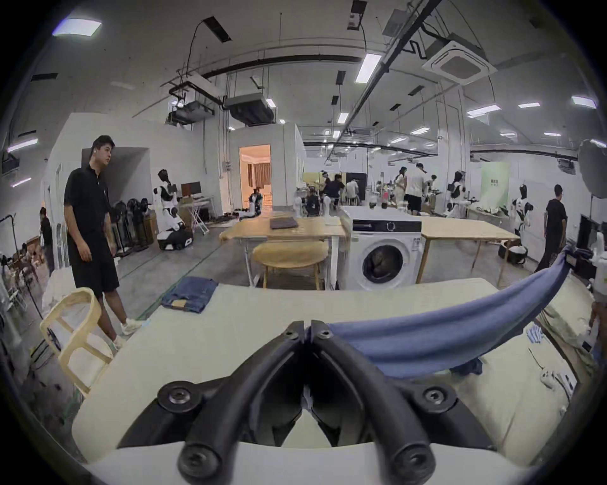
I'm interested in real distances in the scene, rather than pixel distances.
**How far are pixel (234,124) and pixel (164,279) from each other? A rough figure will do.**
572 centimetres

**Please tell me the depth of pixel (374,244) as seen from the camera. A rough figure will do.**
124 centimetres

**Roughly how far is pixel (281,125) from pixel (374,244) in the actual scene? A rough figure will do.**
566 centimetres

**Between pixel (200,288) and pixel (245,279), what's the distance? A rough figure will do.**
127 centimetres

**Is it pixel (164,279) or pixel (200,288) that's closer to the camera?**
pixel (200,288)

